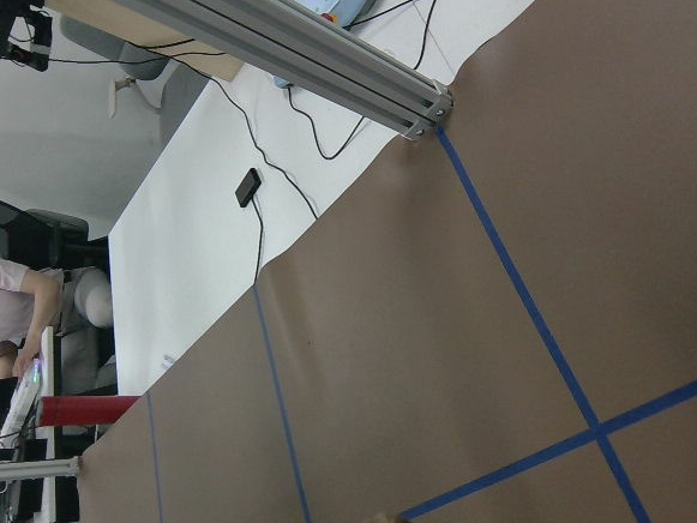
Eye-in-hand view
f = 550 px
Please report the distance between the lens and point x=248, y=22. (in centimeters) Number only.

47.7

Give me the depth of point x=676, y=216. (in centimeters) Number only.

43.3

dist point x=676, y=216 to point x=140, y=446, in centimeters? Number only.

91.2

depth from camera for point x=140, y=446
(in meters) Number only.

0.987

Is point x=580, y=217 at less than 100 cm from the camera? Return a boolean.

true

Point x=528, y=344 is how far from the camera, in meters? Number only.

0.505

